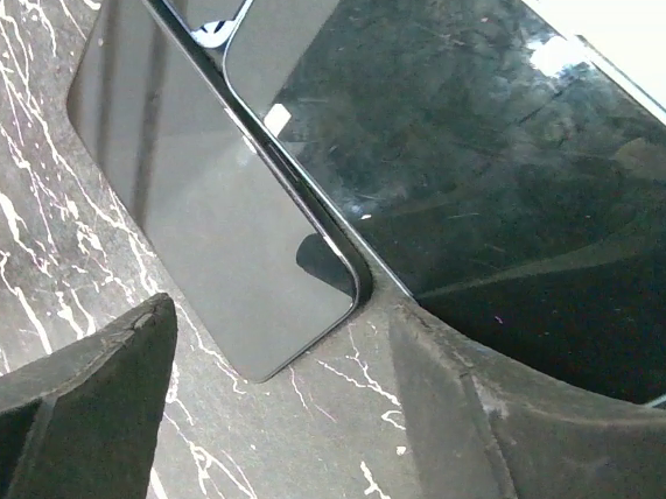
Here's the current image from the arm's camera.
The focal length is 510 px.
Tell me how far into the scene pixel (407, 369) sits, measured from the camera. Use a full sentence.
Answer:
From where the picture was taken, pixel (407, 369) is about 13 centimeters away.
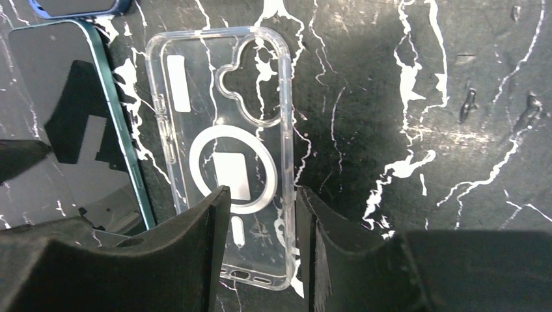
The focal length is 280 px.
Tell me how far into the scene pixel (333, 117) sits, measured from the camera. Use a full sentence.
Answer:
From where the picture was taken, pixel (333, 117) is about 13 centimeters away.
